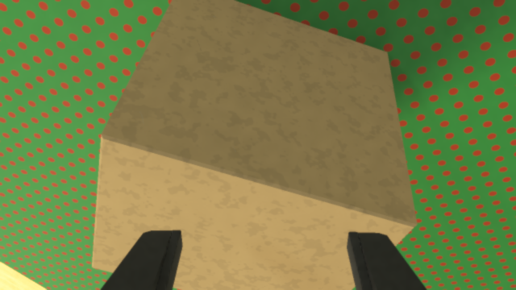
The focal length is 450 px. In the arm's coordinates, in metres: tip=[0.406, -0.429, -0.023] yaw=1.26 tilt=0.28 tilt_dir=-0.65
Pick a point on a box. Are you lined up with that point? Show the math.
Box: pixel (252, 151)
Spot straight below the gripper: (269, 193)
Error right in the picture ≈ -0.006 m
Error up in the picture ≈ 0.006 m
Picture right, in the arm's axes = (cos(yaw), sin(yaw)) = (cos(1.26), sin(1.26)) = (0.306, 0.952)
Picture up, in the arm's axes = (-sin(yaw), cos(yaw)) = (-0.952, 0.306)
Move = error right × picture right + error up × picture up = -0.006 × (0.306, 0.952) + 0.006 × (-0.952, 0.306) = (-0.008, -0.004) m
New position = tip + move = (0.406, -0.429) + (-0.008, -0.004) = (0.398, -0.433) m
Length of the move = √((-0.008)² + (-0.004)²) = 0.009 m
Lined up (within 0.02 m)? 0.009 < 0.02, so yes
